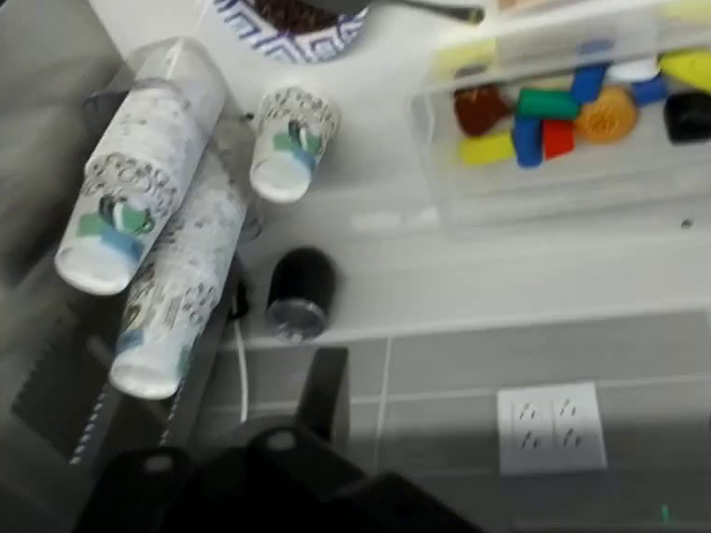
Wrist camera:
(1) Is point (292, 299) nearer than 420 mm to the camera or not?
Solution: No
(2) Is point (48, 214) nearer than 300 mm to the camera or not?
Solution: No
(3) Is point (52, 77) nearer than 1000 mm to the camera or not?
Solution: Yes
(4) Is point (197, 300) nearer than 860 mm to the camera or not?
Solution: Yes
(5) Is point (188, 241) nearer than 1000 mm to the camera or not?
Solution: Yes
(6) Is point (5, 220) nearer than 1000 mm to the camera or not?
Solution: Yes
